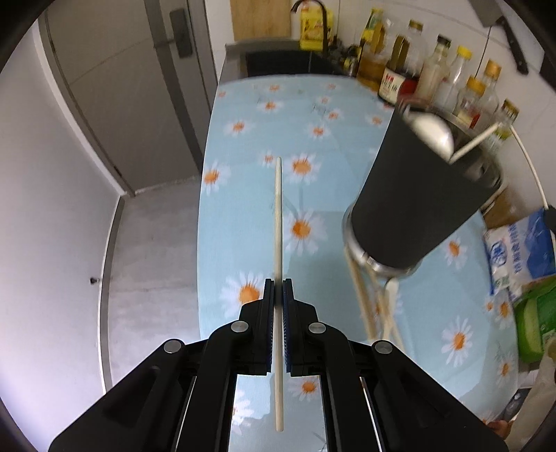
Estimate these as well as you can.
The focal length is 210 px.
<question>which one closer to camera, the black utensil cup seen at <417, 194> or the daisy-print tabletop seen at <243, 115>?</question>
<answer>The black utensil cup</answer>
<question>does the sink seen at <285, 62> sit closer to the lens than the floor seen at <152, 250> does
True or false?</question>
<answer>True</answer>
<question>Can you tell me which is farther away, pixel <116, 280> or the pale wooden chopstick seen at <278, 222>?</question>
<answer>Pixel <116, 280></answer>
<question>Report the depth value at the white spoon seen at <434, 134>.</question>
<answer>Approximately 10.0 cm</answer>
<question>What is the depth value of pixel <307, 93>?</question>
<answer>Approximately 43.5 cm</answer>
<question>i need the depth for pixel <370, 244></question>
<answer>Approximately 21.1 cm</answer>
